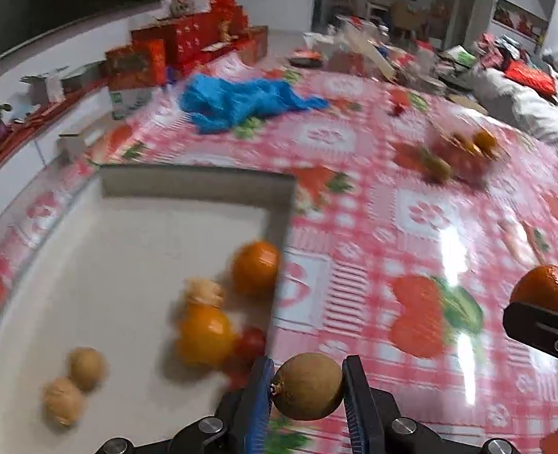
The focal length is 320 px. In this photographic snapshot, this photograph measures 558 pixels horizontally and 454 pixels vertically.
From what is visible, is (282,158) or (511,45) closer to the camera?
(282,158)

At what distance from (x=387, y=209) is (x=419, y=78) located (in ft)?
1.920

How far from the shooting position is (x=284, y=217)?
11.11 inches

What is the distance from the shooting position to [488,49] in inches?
76.36

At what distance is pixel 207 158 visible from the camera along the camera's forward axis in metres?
0.361

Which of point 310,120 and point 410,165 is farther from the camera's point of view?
point 310,120

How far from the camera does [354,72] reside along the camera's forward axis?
0.767m

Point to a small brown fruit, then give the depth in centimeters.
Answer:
(308,386), 9.6 centimeters

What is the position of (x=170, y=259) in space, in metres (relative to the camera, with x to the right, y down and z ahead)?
(-0.087, 0.023, 0.244)

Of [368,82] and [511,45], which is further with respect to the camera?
[511,45]

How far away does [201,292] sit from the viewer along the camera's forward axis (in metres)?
0.193

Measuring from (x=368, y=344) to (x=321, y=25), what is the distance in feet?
16.969

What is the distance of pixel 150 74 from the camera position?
5.165 feet

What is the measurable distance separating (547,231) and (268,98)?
1.390 ft

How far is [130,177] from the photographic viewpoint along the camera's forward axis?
0.962ft

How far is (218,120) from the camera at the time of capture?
414 millimetres

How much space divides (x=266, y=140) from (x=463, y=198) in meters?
0.250

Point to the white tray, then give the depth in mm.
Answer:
(125, 251), 249 mm

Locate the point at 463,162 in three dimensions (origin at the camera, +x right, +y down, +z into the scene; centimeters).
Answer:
(22.1, -8.7, 33.7)
